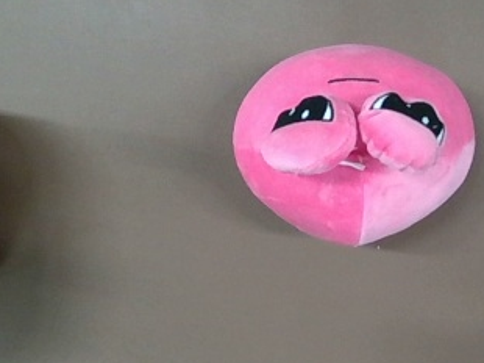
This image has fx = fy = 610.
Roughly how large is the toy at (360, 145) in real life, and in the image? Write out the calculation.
Physical span ≈ 15.6 cm
Endpoints: (280, 64), (429, 214)
Span in pixels = √((429 - 280)² + (214 - 64)²) = 211 px
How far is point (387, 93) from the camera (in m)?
0.39
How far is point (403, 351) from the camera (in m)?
0.57
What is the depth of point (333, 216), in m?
0.43
